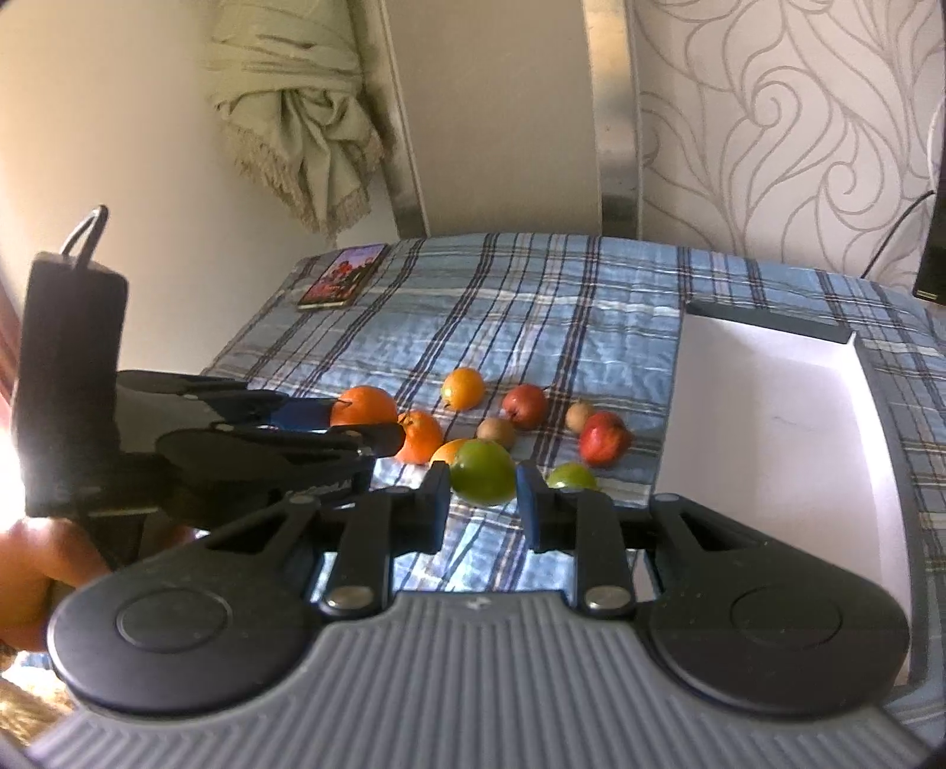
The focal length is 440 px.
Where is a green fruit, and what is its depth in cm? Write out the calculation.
Position in the image: (482, 480)
Endpoints: (483, 440), (483, 506)
Apparent size = 506 - 440 = 66 px
Real size ≈ 2.3 cm
Distance = focal length · real size / apparent size = 440 · 2.3 / 66 = 15.3 cm
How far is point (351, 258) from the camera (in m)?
0.598
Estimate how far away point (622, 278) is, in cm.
45.8
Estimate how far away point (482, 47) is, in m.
0.478
